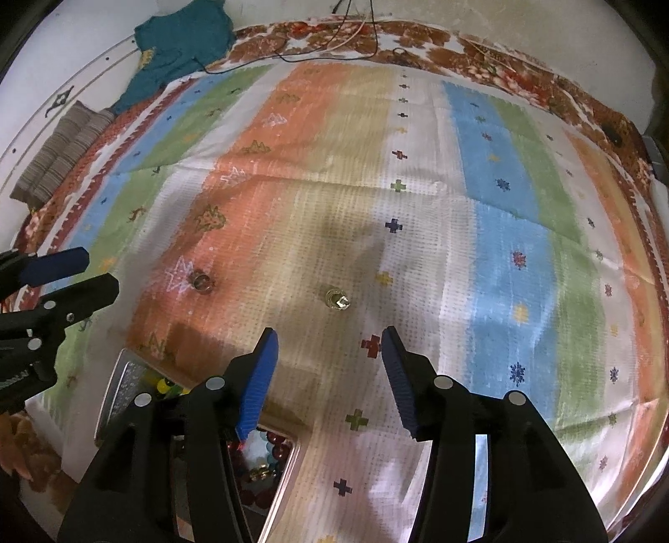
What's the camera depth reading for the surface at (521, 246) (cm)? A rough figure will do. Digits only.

22

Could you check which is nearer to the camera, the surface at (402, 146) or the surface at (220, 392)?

surface at (220, 392)

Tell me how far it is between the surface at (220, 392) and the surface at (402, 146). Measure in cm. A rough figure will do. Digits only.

32

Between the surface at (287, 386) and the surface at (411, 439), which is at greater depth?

surface at (287, 386)

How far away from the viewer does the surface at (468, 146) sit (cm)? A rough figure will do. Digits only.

30

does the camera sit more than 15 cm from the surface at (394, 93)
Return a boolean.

true

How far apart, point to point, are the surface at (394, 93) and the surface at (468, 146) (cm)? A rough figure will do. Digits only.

17

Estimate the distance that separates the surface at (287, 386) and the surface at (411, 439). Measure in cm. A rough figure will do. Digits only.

10

